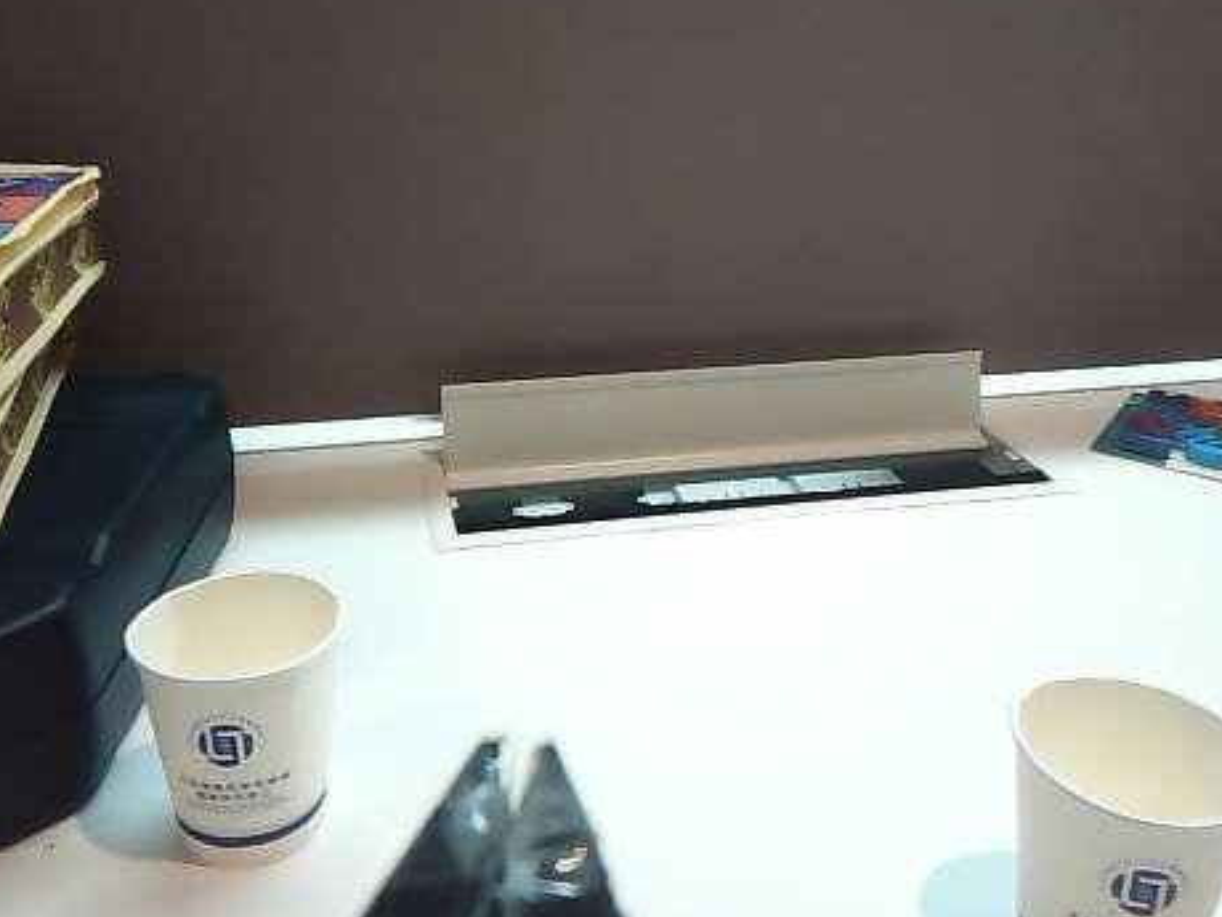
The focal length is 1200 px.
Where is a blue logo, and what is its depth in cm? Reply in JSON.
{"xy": [1143, 891], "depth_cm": 35.5}
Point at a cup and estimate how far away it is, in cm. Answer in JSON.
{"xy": [232, 652], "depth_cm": 45.9}
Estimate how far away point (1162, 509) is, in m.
0.721
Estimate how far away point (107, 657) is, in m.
0.472
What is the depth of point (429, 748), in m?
0.501
